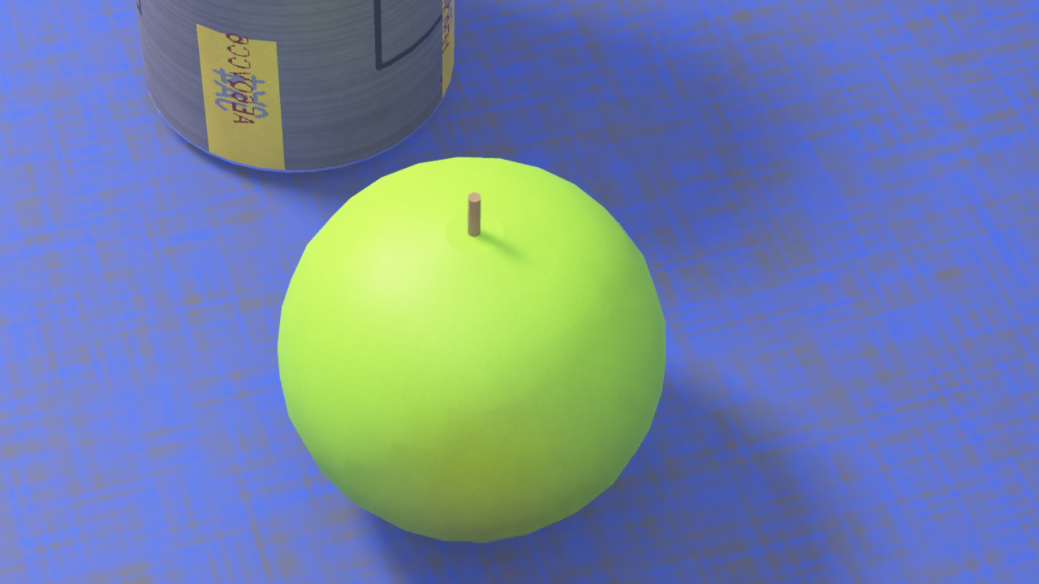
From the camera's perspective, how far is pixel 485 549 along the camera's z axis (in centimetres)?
54.2

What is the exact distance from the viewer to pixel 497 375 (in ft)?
1.61

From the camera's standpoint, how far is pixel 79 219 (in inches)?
23.50

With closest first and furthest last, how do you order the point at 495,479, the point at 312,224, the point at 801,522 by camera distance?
the point at 495,479
the point at 801,522
the point at 312,224

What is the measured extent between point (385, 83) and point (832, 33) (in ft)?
0.39

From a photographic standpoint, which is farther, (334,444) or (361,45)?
(361,45)

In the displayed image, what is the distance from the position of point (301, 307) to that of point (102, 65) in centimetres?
14.3

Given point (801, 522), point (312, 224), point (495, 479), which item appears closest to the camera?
point (495, 479)

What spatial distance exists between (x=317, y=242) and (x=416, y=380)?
42mm

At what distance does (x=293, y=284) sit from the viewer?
1.703 ft

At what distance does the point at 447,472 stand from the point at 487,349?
26 mm

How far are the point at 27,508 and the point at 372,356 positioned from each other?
0.10 meters

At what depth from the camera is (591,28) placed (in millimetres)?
640

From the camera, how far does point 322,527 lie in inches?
21.43

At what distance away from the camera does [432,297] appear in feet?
1.62

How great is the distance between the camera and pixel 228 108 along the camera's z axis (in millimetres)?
589

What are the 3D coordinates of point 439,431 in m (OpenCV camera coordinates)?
(-0.015, 0.026, 0.494)

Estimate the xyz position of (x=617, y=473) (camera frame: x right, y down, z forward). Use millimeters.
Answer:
(20, 36, 520)

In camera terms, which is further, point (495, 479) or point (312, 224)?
point (312, 224)

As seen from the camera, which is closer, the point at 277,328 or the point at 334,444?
the point at 334,444

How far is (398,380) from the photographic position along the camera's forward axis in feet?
1.62

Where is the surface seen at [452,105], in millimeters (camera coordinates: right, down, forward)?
(-16, -45, 622)

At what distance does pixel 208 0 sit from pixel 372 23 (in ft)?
0.12
